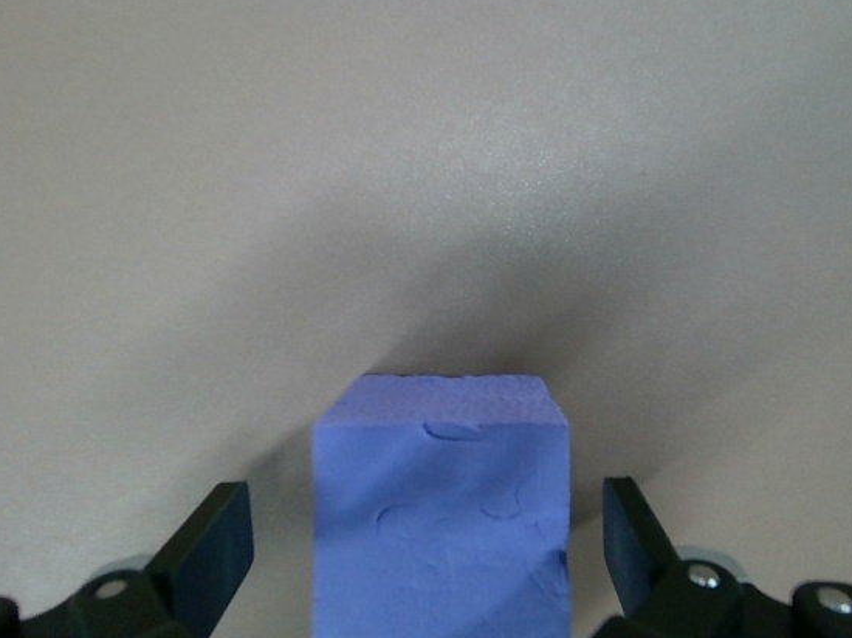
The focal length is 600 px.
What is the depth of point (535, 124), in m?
0.193
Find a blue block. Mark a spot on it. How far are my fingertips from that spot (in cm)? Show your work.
Where the fingertips would meet: at (428, 486), depth: about 16.4 cm
Blue block: at (442, 471), depth: about 13.6 cm
Forward = object depth - fingertip depth = 13.6 - 16.4 = -2.8 cm
Right of the fingertips: about 0.5 cm
Down from the fingertips: about -1.4 cm
Total distance = sqrt(forward^2 + right^2 + down^2) = sqrt((-2.8)^2 + 0.5^2 + (-1.4)^2) = 3.2 cm
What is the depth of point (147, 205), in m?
0.194
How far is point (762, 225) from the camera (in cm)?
19.3
